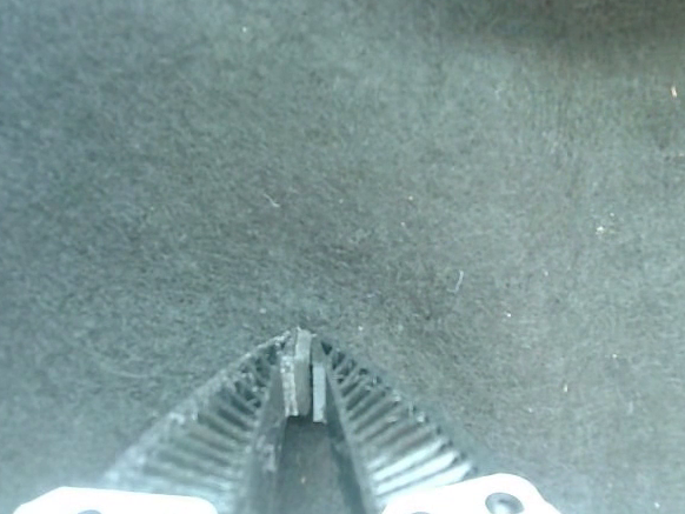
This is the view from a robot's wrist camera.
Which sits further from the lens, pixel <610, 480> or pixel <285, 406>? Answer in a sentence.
In this photo, of pixel <285, 406> and pixel <610, 480>, the more distant one is pixel <610, 480>.
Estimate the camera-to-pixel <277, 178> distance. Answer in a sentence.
From where the picture was taken, pixel <277, 178> is about 12.6 cm away.
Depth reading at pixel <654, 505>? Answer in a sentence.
The estimated depth of pixel <654, 505> from the camera is 14.2 cm.
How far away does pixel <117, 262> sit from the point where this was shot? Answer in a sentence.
The range from the camera to pixel <117, 262> is 12.4 cm.
